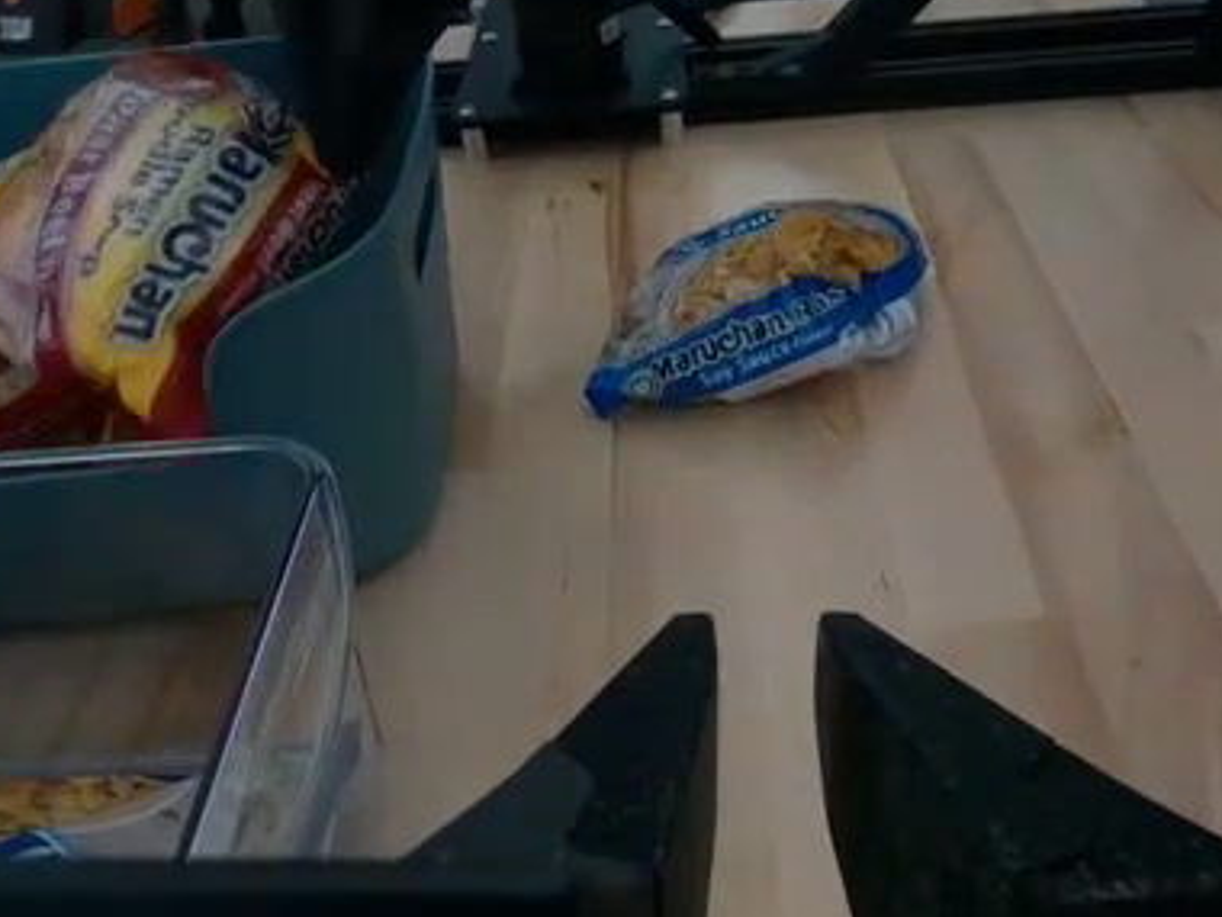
Measure longest side of the yellow-and-blue noodle packet at column 766, row 304.
[A] 47.6 cm
[B] 12.6 cm
[C] 24.5 cm
[D] 92.6 cm
-> [B] 12.6 cm
For this image, determine the depth of the yellow-and-blue noodle packet at column 766, row 304.
[A] 109.7 cm
[B] 37.3 cm
[C] 63.9 cm
[D] 188.2 cm
-> [B] 37.3 cm
